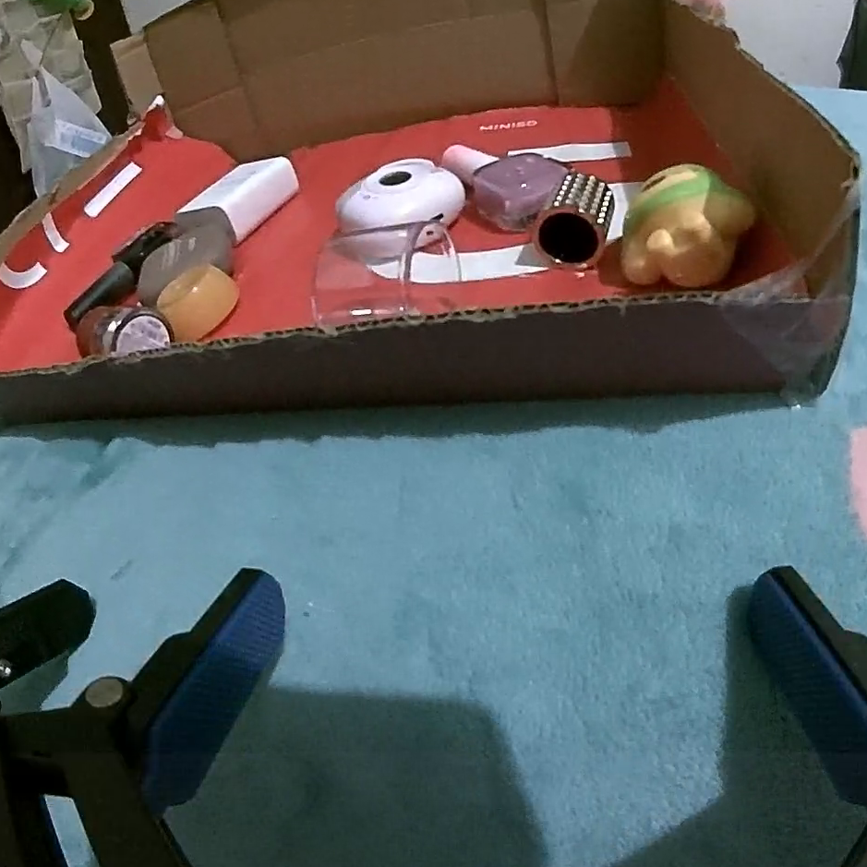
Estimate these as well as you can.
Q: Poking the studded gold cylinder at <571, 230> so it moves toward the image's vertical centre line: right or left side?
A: Right.
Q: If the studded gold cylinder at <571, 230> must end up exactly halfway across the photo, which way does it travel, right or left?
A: Left.
